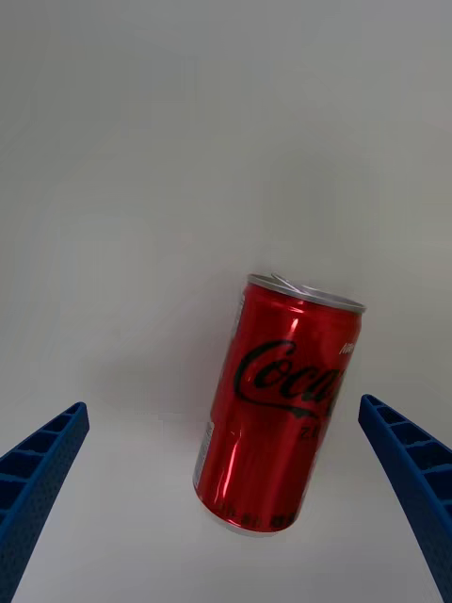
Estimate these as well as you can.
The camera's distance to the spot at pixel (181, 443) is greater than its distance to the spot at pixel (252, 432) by 5.1 centimetres.
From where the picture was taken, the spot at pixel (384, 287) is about 19.5 centimetres away.
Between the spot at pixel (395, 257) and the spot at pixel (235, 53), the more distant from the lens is the spot at pixel (395, 257).
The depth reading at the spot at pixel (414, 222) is 19.0 centimetres.
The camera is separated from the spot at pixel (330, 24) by 16.7 centimetres.
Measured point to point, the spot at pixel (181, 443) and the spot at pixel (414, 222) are 16.8 centimetres apart.
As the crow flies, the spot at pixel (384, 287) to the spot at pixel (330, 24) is 12.7 centimetres.
